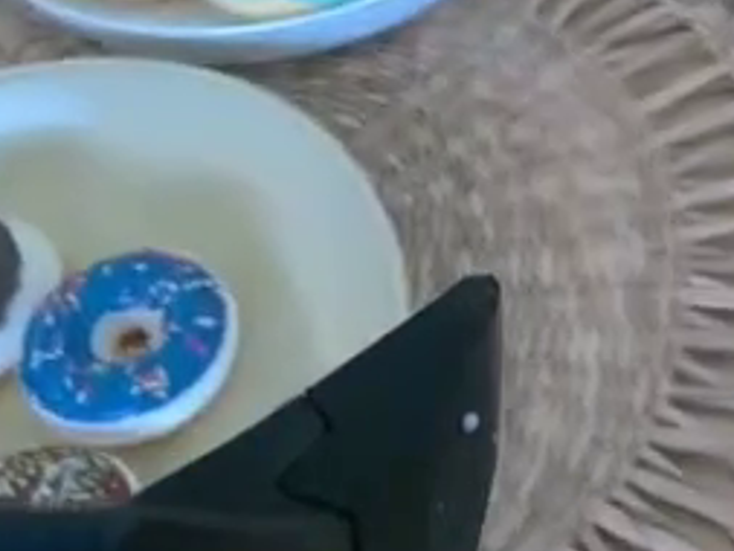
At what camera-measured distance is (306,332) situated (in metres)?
0.250

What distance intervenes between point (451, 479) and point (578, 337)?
15.7 centimetres

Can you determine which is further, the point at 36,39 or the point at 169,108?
the point at 36,39

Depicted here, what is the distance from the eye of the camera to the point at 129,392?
23.0cm

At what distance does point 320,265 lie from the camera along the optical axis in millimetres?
255

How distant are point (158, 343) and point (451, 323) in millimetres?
154

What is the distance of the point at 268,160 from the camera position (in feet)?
0.887

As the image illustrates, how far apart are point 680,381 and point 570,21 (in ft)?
0.462

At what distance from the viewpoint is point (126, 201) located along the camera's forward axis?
0.930 ft

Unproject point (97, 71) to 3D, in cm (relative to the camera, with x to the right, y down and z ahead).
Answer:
(-7.5, -5.9, 28.6)

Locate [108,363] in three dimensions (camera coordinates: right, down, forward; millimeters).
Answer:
(-57, 19, 235)

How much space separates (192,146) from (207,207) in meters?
0.019

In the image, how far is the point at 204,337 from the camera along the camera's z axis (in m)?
0.235

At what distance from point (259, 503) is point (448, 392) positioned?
0.029 meters

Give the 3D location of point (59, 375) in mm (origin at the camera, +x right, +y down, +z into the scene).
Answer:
(-67, 22, 235)

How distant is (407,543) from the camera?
8.1 centimetres

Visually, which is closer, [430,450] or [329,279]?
[430,450]

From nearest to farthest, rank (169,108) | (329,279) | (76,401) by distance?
1. (76,401)
2. (329,279)
3. (169,108)

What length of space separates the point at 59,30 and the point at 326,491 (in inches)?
12.56

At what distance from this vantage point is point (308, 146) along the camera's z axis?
26.1 cm

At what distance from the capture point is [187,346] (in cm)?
23.4

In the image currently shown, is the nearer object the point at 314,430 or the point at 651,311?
the point at 314,430

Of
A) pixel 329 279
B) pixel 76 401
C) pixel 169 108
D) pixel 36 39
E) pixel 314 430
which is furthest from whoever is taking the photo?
pixel 36 39
